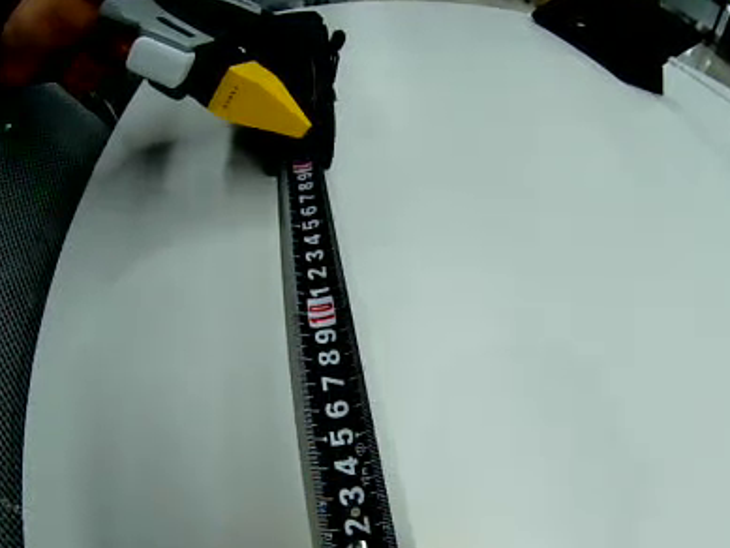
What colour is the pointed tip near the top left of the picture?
The pointed tip is yellow.
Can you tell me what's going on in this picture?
A black measuring tape with white numbers is stretched across a white curved-edge surface, with a dark object and a yellow-tipped piece at its far end.
From the camera's point of view, is point (411,314) or point (466,533) farther away? Tell me briefly.
It's point (411,314).
Does the spot located at (327,357) appear closer to the camera than the desk located at (571,318) in this picture?
yep
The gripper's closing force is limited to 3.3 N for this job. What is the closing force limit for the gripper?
3.3 N
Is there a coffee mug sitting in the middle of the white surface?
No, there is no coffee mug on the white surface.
How much distance separates the camera from point (342,475)? Round it. Tell me briefly.
Around 0.11 metres.
How far away from the viewer does the spot located at (310,45) sit? Round it. Tell me briefly.
The spot located at (310,45) sits about 0.19 metres away.
